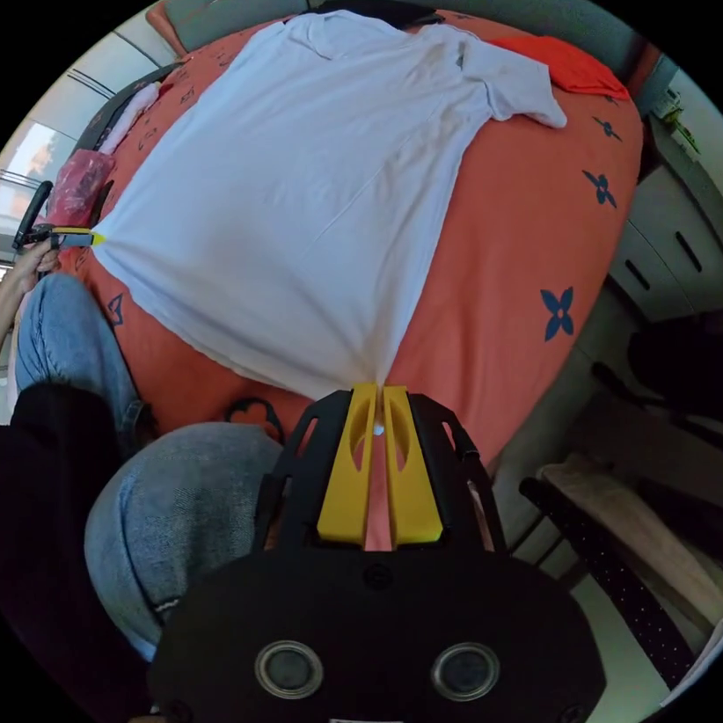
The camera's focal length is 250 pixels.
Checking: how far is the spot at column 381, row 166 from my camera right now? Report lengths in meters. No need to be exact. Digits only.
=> 0.19
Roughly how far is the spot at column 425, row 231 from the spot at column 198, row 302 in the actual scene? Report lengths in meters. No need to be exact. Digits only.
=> 0.23
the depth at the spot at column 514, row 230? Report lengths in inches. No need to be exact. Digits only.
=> 7
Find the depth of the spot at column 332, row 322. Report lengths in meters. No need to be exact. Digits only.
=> 0.21
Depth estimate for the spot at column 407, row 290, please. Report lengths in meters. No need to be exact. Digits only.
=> 0.20
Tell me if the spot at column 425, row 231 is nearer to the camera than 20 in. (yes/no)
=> Yes.
